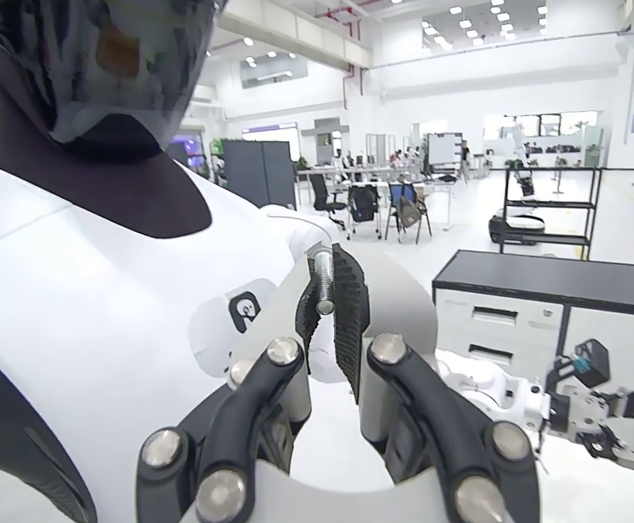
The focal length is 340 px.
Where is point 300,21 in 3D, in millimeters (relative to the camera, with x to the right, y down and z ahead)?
(-350, -4260, 6136)

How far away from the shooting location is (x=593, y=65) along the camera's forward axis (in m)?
5.576

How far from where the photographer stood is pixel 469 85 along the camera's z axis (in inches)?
261.12

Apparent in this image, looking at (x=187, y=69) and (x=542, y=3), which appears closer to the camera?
(x=187, y=69)

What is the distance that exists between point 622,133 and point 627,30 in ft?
5.744

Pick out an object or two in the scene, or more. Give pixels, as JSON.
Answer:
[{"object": "bolt", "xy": [324, 282]}]

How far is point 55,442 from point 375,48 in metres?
8.398

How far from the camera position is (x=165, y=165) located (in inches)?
12.56

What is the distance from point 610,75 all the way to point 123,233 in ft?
27.095

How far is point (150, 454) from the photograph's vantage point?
0.070 metres

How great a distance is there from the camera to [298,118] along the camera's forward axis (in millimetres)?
6782

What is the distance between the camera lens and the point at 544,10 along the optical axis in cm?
573.8

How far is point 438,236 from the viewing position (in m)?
4.404

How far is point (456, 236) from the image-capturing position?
169.53 inches

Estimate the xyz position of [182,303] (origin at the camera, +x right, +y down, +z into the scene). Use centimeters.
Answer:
(-10.0, 3.1, 26.0)

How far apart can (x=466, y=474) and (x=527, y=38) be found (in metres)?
8.367

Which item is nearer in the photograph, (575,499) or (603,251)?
(575,499)

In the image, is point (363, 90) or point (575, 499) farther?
point (363, 90)
